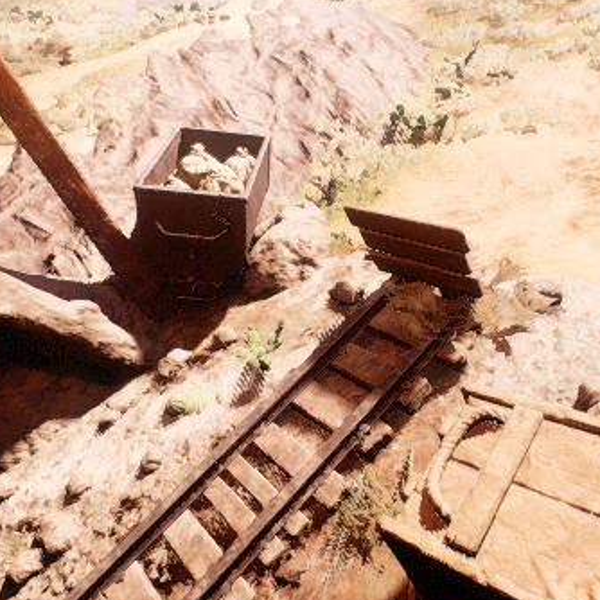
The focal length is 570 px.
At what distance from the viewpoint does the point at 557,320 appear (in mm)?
3954

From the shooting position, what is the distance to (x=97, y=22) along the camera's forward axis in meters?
17.5

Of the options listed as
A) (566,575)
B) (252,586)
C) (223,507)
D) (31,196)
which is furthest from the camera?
(31,196)

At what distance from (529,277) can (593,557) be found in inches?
124

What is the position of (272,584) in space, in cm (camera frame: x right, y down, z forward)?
(-13, 153, 329)

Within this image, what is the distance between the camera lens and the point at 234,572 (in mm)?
3419

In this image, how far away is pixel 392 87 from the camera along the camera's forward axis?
29.4ft

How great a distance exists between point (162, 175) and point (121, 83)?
106 inches

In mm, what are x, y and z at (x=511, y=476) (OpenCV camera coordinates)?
(697, 573, 1873)

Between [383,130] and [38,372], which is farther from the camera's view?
[383,130]

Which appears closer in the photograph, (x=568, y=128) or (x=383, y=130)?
(x=568, y=128)

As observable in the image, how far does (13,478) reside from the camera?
194 inches

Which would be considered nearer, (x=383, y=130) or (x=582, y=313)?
(x=582, y=313)

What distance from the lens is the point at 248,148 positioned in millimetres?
6392

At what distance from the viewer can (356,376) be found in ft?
13.5

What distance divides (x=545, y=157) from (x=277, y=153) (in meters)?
3.31

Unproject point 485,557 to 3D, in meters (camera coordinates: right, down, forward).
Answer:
(0.57, 0.77, 1.75)

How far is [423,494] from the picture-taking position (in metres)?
2.01

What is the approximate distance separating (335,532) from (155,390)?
2.29 m

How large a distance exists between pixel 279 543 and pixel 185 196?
10.0 ft

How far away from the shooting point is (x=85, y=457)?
4.76 m

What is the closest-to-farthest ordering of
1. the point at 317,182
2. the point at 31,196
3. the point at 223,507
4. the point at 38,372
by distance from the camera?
the point at 223,507 < the point at 38,372 < the point at 31,196 < the point at 317,182

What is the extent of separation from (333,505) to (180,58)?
22.2 ft
